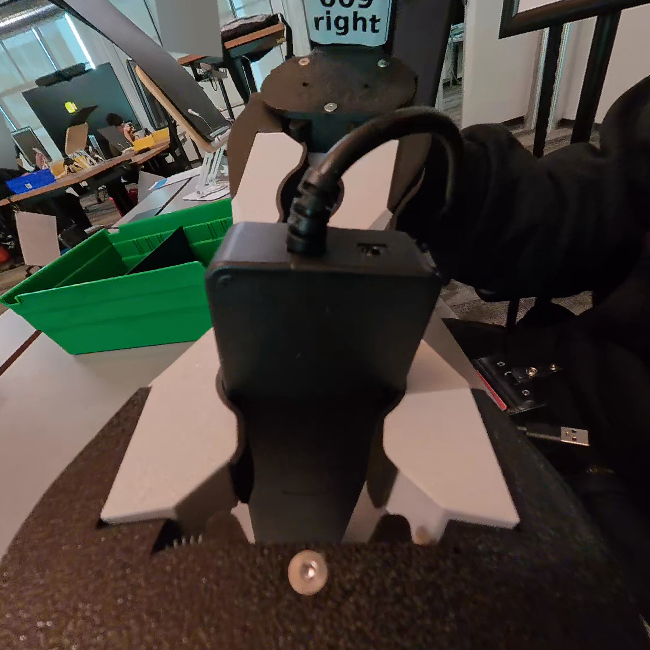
pixel (196, 446) further than 13 cm from cam
A: Yes B: No
B
pixel (405, 361) further than 20 cm from cam
A: Yes B: No
B
pixel (519, 374) further than 10 cm from cam
A: Yes B: No
A
pixel (317, 49) further than 8 cm from cam
A: Yes B: No
A
pixel (630, 195) further than 60 cm from cam
A: Yes B: No
B
pixel (547, 438) further than 10 cm from cam
A: No B: Yes
B
What's the z-distance of pixel (188, 485) from the camera?
A: 13 cm B: 6 cm
B
how far apart pixel (196, 446) and pixel (547, 438)
A: 22 cm B: 40 cm
A
